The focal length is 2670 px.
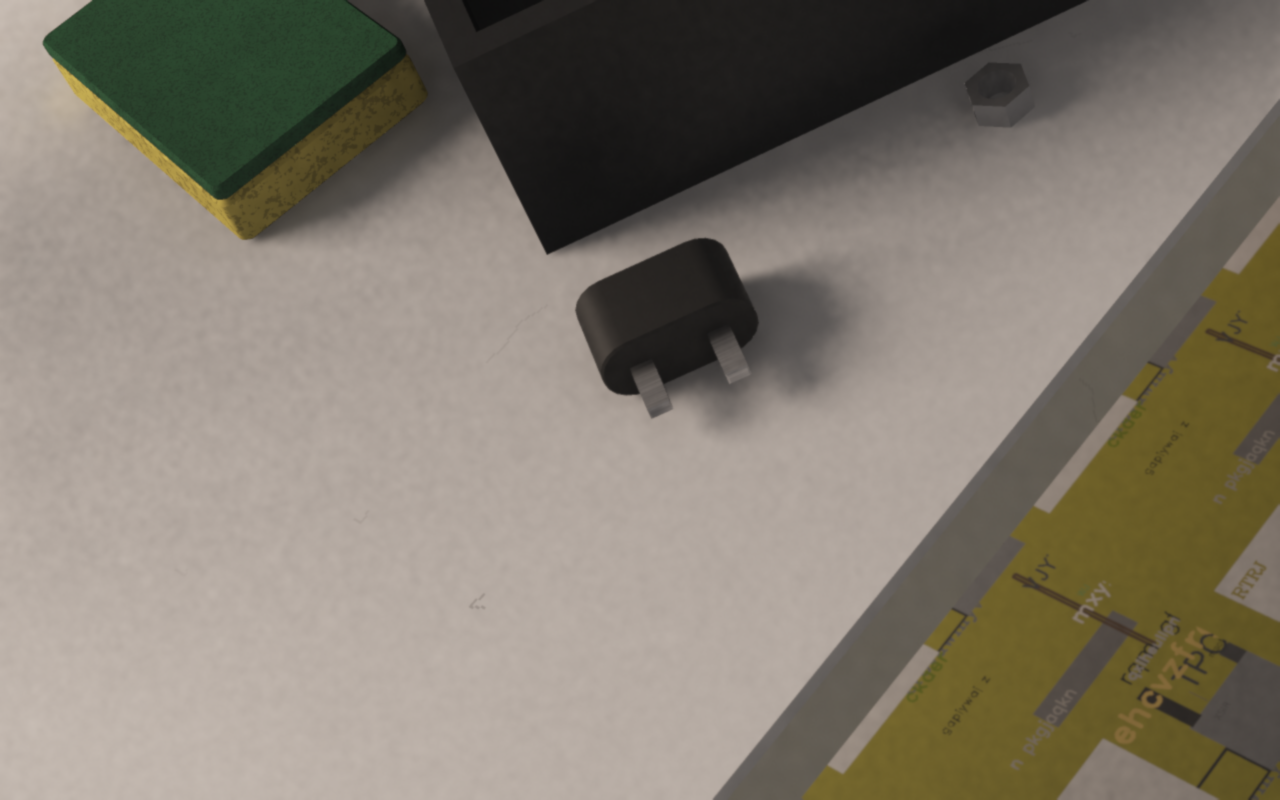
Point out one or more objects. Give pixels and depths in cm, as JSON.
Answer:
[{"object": "sponge", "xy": [239, 92], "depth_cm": 79.4}]

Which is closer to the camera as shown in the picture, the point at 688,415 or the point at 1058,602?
the point at 688,415

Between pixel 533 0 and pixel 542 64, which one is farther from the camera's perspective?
pixel 533 0

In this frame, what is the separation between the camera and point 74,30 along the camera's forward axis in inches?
33.00

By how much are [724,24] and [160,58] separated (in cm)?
19.9

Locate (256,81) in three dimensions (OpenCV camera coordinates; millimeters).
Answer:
(-114, -95, 795)

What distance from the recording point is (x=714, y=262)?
27.58 inches

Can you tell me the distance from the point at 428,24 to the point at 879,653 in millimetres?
280

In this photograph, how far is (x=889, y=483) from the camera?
66.2 cm

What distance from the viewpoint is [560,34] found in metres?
0.697

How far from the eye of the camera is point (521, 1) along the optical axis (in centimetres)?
81.5

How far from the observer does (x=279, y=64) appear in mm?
797

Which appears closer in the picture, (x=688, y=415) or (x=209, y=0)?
(x=688, y=415)

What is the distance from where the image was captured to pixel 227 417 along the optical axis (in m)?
0.747

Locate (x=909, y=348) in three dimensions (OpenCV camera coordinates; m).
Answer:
(0.069, -0.013, 0.687)

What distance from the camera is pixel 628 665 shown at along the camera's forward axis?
0.652 metres

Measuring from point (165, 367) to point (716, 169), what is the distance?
168 mm

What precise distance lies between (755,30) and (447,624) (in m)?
0.179
